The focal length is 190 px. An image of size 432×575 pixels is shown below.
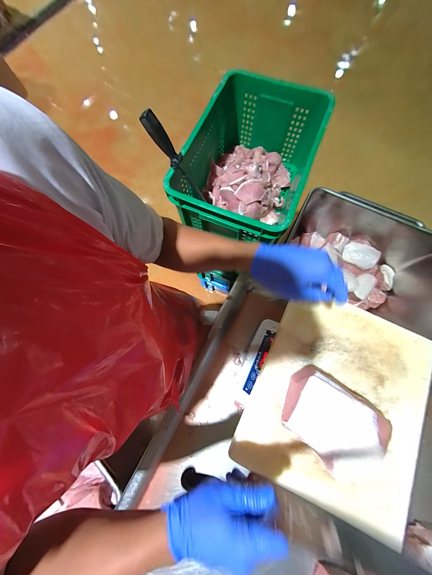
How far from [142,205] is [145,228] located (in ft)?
0.12

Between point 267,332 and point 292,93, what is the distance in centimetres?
77.1

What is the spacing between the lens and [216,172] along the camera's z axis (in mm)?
733

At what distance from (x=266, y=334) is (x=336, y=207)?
84.7 centimetres

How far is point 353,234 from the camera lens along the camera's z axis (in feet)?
3.50

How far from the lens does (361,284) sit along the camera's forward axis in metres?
1.01

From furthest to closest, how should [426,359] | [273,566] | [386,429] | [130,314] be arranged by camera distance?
[273,566] → [426,359] → [386,429] → [130,314]

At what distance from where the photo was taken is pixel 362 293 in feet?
3.32

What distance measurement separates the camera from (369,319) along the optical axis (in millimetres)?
412

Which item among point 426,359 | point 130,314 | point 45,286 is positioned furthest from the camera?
point 426,359

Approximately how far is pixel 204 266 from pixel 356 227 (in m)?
1.04

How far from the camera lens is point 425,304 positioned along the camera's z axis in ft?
3.08

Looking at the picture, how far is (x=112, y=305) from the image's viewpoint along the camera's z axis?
16.7cm

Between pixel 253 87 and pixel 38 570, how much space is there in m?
1.15

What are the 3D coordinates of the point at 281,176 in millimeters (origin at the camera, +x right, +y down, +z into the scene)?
(279, -473, 795)

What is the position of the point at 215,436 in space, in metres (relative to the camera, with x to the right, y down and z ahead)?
(-0.002, 0.407, 0.510)

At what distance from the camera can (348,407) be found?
31.7cm

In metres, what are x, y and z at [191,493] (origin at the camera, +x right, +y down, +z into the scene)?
(-0.032, 0.268, 0.244)

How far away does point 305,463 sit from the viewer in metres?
0.34

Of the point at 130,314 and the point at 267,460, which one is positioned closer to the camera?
the point at 130,314

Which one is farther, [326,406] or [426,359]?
[426,359]

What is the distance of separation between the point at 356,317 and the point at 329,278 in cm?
23.6
